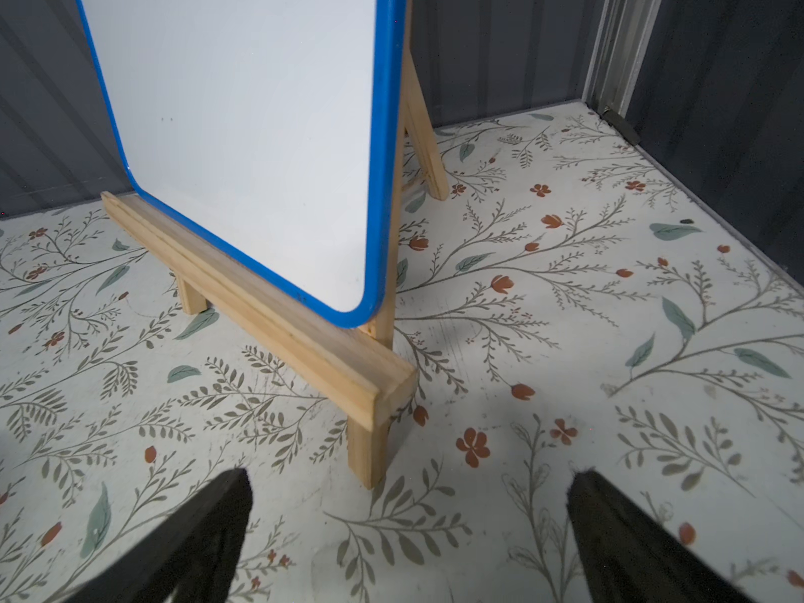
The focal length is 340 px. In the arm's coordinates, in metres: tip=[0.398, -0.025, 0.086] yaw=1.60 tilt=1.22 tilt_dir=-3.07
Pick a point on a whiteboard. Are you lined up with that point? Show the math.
Whiteboard: pixel (252, 91)
Where the gripper would land if lowered straight down: (435, 543)
Offset right in the picture ≈ -0.046 m
Offset up in the picture ≈ 0.094 m
Picture right, in the arm's axes = (cos(yaw), sin(yaw)) = (cos(1.60), sin(1.60)) = (-0.029, 1.000)
Picture up, in the arm's axes = (-sin(yaw), cos(yaw)) = (-1.000, -0.029)
Move = offset right × picture right + offset up × picture up = -0.046 × (-0.029, 1.000) + 0.094 × (-1.000, -0.029) = (-0.093, -0.049) m
New position = tip + move = (0.398, -0.025) + (-0.093, -0.049) = (0.305, -0.074) m
Length of the move = √((-0.093)² + (-0.049)²) = 0.105 m
Lined up (within 0.02 m)? 0.105 ≥ 0.02, so no
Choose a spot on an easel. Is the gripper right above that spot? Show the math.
Easel: pixel (348, 363)
Where the gripper would land if lowered straight down: (435, 543)
Offset right in the picture ≈ -0.020 m
Offset up in the picture ≈ 0.032 m
Picture right, in the arm's axes = (cos(yaw), sin(yaw)) = (cos(1.60), sin(1.60)) = (-0.029, 1.000)
Picture up, in the arm's axes = (-sin(yaw), cos(yaw)) = (-1.000, -0.029)
Move = offset right × picture right + offset up × picture up = -0.020 × (-0.029, 1.000) + 0.032 × (-1.000, -0.029) = (-0.031, -0.021) m
New position = tip + move = (0.398, -0.025) + (-0.031, -0.021) = (0.367, -0.046) m
Length of the move = √((-0.031)² + (-0.021)²) = 0.037 m
Lined up (within 0.02 m)? 0.037 ≥ 0.02, so no
